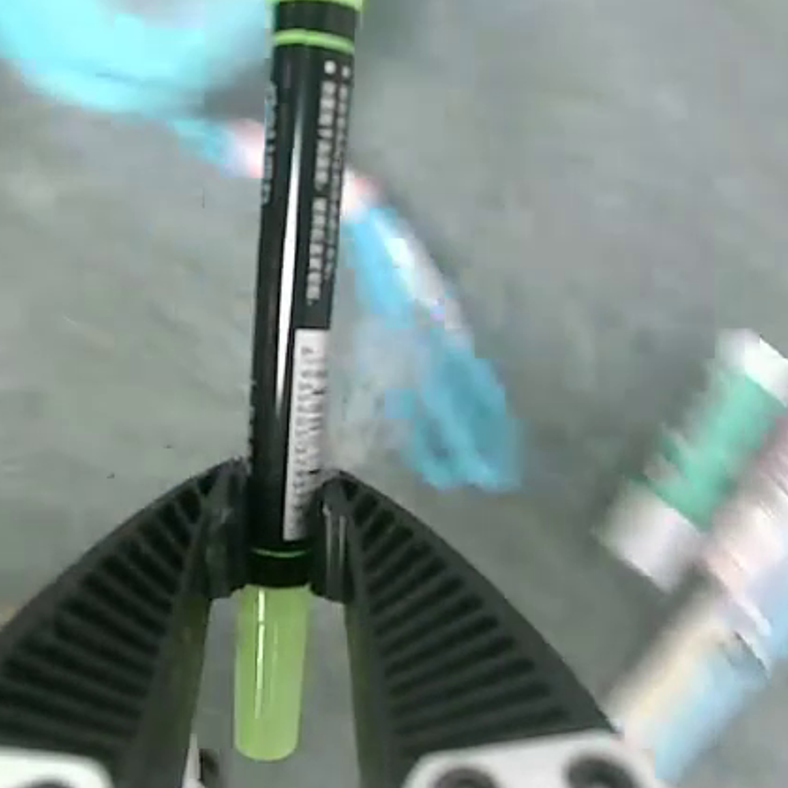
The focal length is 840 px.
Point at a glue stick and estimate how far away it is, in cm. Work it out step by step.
Position in the image: (659, 518)
Opposite edges: (665, 434), (735, 478)
Span in the image = sqrt((735 - 665)^2 + (478 - 434)^2) = 83 px
Physical span ≈ 2.8 cm
Depth = focal length * physical span / span in the image = 840 * 2.8 / 83 = 28.3 cm
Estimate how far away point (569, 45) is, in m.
0.263
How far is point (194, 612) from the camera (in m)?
0.105
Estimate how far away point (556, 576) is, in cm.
27.0
